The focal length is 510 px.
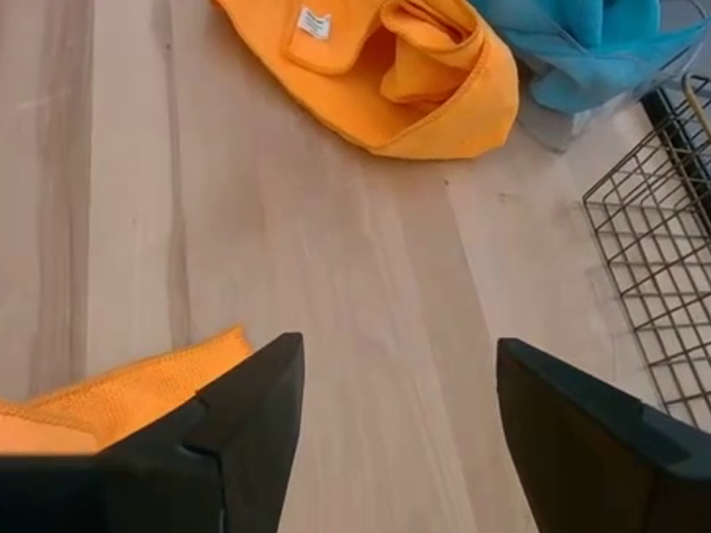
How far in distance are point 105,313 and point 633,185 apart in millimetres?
452

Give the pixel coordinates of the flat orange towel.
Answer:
(58, 411)

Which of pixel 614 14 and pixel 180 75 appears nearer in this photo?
pixel 180 75

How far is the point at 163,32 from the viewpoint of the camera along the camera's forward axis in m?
0.328

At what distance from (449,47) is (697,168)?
0.354 metres

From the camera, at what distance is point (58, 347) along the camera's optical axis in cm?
22.7

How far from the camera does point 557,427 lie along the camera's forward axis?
8.0 centimetres

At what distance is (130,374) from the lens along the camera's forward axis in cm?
23.0

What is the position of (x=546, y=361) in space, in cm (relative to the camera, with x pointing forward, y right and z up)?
(9.2, 3.5, -1.7)

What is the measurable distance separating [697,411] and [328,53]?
380mm

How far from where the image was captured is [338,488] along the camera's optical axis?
249 mm

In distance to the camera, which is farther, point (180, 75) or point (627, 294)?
point (627, 294)

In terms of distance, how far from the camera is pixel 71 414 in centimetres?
21.4

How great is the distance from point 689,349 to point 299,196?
0.313 meters

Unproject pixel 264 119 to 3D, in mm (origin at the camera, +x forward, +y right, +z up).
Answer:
(331, -59, 96)

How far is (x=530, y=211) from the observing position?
1.299 feet

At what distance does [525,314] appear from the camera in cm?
34.8

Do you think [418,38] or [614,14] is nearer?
[418,38]
